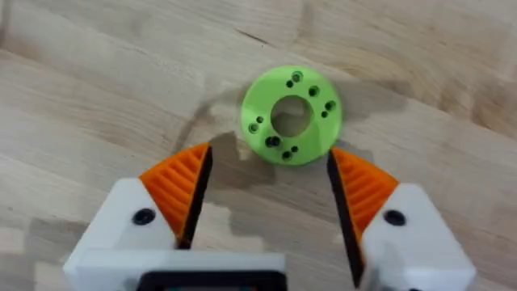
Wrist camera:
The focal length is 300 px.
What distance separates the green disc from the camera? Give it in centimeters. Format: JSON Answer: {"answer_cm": 25.4}
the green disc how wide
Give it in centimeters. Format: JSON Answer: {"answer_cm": 8.6}
